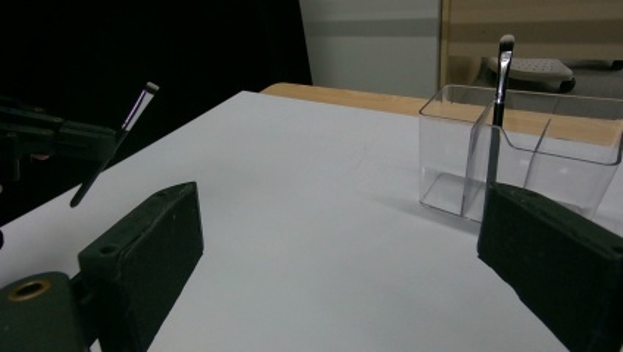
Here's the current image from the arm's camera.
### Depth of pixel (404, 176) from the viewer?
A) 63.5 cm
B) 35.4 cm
B

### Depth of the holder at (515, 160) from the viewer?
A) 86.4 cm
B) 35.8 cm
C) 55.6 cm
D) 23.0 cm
D

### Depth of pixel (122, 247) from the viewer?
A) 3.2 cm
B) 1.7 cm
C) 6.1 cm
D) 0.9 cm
C

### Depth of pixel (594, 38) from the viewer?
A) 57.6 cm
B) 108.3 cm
B

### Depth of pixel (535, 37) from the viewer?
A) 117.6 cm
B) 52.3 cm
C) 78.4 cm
A

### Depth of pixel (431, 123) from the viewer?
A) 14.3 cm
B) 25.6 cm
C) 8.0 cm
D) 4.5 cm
B

